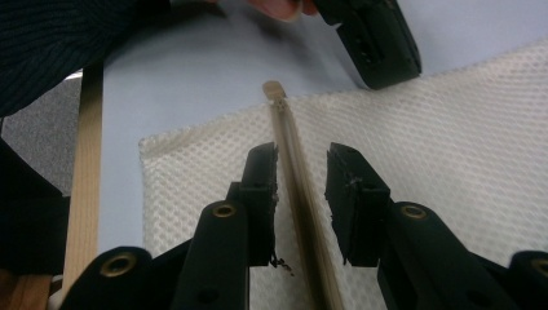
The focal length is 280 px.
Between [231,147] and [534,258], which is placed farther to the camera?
[231,147]

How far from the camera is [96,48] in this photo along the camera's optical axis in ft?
0.598

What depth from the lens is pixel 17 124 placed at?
916mm

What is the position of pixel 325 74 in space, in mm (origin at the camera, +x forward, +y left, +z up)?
(172, -32, 49)

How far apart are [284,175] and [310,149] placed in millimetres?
19

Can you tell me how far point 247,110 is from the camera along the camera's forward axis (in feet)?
0.520

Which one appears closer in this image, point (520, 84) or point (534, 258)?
point (534, 258)

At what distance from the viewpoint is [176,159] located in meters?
0.147

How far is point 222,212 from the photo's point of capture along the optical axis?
0.238ft

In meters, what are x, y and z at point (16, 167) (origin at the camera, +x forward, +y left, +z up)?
(0.265, 0.245, -0.012)

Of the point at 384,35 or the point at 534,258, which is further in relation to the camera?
the point at 384,35

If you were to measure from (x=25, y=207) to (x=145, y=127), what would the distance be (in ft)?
0.704

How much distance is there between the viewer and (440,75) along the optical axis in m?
0.164

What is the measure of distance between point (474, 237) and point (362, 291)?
0.055 metres

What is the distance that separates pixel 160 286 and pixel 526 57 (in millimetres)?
221

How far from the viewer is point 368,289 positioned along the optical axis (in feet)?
0.374

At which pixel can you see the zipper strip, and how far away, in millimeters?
(294, 160), 142 millimeters

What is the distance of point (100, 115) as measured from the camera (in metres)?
0.186
